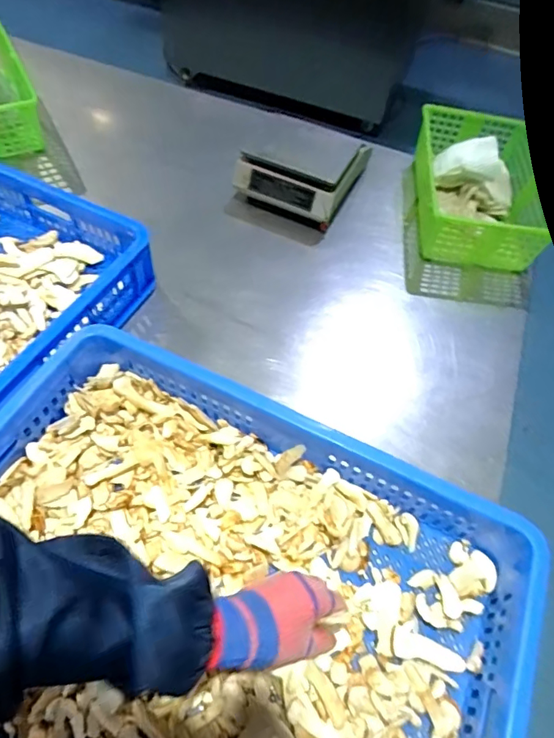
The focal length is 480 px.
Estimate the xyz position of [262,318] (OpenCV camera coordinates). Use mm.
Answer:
(-23, -79, 762)

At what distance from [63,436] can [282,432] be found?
27.0cm

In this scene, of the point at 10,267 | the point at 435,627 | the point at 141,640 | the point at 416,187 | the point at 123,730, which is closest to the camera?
the point at 141,640

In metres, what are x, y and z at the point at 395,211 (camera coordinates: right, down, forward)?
(0.224, -0.299, 0.919)

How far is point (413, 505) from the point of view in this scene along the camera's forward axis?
22.56 inches

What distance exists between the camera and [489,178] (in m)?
0.88

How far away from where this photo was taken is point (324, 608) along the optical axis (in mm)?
444

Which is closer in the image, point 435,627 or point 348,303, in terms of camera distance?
point 435,627

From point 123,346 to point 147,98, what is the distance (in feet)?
2.28

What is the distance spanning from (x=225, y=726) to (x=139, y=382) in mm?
386

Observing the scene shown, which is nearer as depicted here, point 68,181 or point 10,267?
point 10,267

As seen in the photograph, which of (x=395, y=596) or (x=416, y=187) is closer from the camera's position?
(x=395, y=596)

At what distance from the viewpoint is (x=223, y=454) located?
598mm

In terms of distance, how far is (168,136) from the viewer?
3.381 ft

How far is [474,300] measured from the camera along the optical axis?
2.682 ft

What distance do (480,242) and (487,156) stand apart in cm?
18.2

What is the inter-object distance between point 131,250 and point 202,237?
0.17 metres

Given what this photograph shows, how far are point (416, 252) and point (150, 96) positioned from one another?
65.3cm

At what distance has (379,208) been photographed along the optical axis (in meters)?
0.92

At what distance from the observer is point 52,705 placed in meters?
0.46

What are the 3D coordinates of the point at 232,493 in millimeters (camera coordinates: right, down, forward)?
(-55, 153, 595)

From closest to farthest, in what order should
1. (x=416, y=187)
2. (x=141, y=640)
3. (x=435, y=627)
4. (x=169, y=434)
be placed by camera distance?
(x=141, y=640) → (x=435, y=627) → (x=169, y=434) → (x=416, y=187)

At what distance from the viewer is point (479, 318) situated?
2.624 feet
